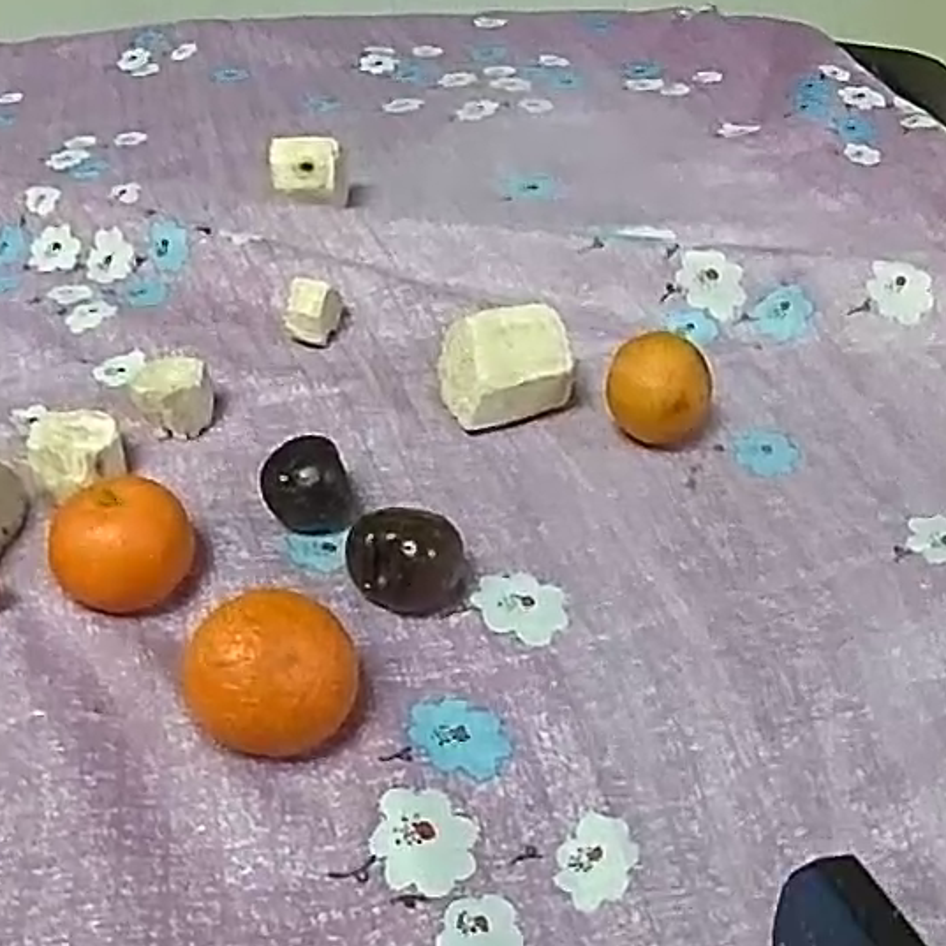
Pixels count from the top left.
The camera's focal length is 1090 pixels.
Does the small orange at pixel (x=272, y=675) measure less than 80 millimetres in width? Write 1 for yes and 0 for no. 1
When the small orange at pixel (x=272, y=675) is moved to the pale cut block at pixel (x=506, y=356), is the motion up or down in the image? up
Is the small orange at pixel (x=272, y=675) to the left or right of the pale cut block at pixel (x=506, y=356) in the image? left
Is the width of the pale cut block at pixel (x=506, y=356) over 50 millimetres? Write 1 for yes and 0 for no. 0
